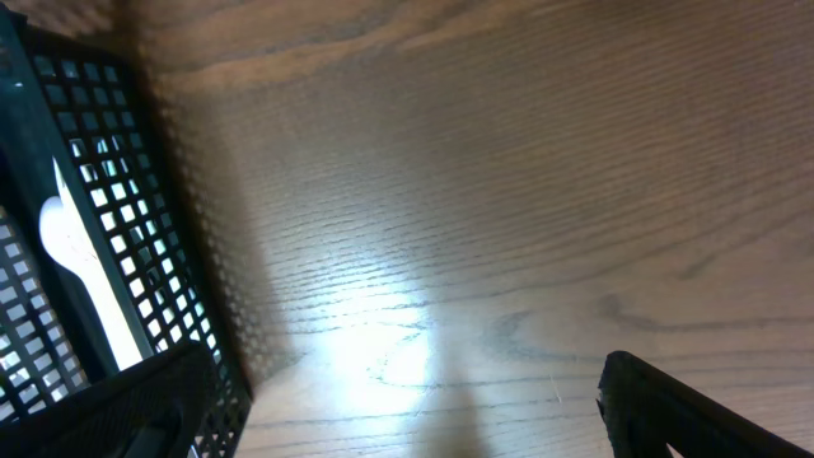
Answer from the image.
Relative to where the gripper currently aims, the black basket located at (78, 126) lies 6.0 inches to the left and 1.4 inches up.
Along the tool axis, the black basket located at (78, 126) sits beyond the tool tip by 4.7 inches.
